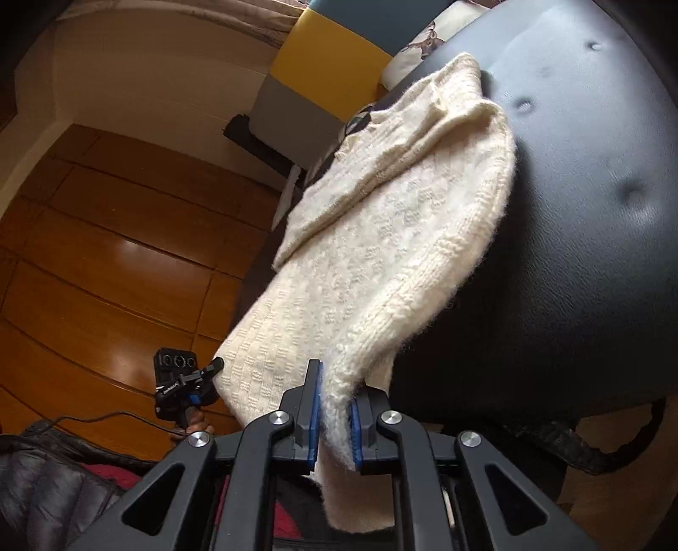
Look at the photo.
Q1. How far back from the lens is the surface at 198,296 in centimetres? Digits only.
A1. 130.6

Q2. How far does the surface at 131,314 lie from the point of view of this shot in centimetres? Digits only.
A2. 106.6

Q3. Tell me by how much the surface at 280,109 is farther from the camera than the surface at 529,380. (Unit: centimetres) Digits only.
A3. 84.1

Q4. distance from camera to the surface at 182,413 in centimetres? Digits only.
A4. 34.6

